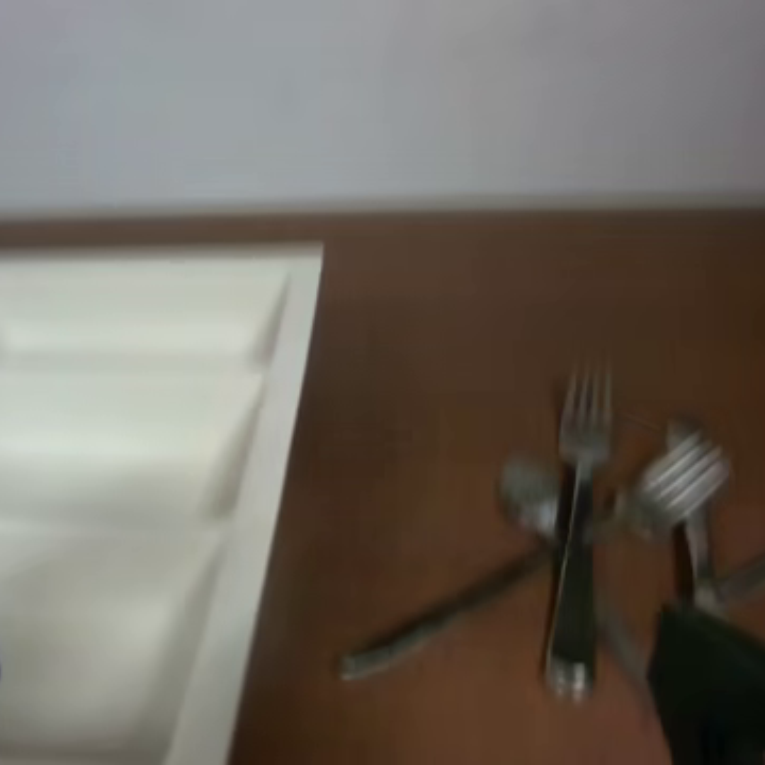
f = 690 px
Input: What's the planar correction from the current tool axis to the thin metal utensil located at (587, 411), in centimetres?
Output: 15 centimetres to the right; 10 centimetres down
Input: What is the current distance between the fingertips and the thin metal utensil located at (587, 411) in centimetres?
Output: around 32 centimetres
